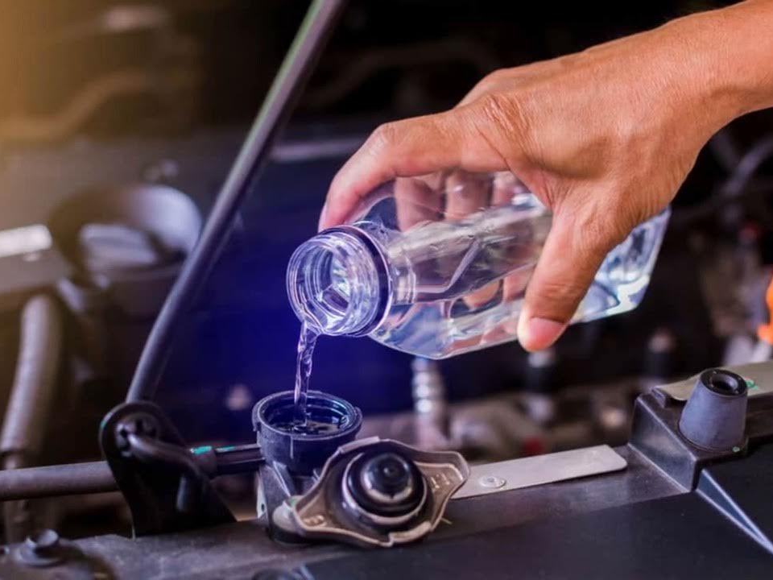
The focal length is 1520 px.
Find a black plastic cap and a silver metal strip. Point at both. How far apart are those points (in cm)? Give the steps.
Black plastic cap: pixel (716, 411), depth ≈ 66.5 cm
Silver metal strip: pixel (539, 470), depth ≈ 68.2 cm
Offset in the image plane ≈ 8.1 cm
Depth offset = 68.2 - 66.5 = 1.7 cm
Distance = sqrt(offset in the image plane^2 + depth offset^2) = sqrt(8.1^2 + 1.7^2) = 8.3 cm
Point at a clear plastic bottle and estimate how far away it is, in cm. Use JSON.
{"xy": [448, 265], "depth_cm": 78.0}
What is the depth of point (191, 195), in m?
0.923
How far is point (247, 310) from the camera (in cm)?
87.2
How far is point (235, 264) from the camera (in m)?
0.885
